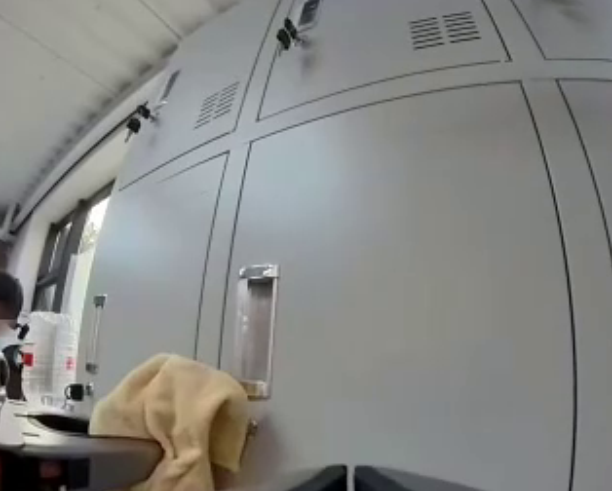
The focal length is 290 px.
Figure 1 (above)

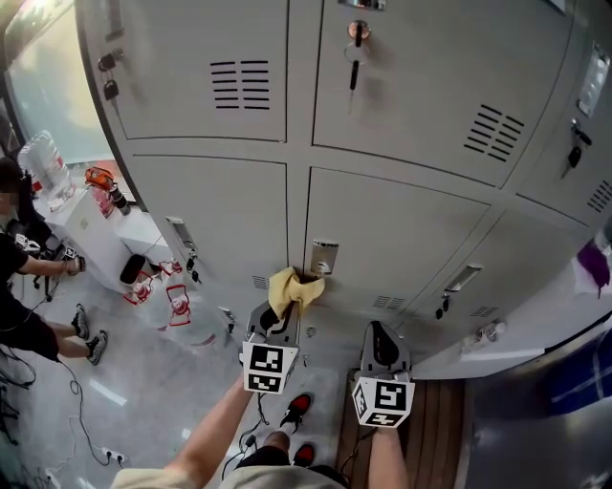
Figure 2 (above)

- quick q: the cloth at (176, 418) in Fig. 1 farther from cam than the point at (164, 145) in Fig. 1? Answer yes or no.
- No.
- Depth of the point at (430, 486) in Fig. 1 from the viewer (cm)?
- Maybe 6.8 cm.
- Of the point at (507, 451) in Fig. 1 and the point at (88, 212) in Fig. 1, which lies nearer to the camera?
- The point at (507, 451) in Fig. 1, I think.
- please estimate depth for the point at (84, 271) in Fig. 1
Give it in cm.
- About 226.8 cm.
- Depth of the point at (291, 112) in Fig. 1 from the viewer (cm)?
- Somewhere near 30.9 cm.
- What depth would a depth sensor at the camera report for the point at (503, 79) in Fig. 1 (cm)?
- 20.8 cm from the camera.
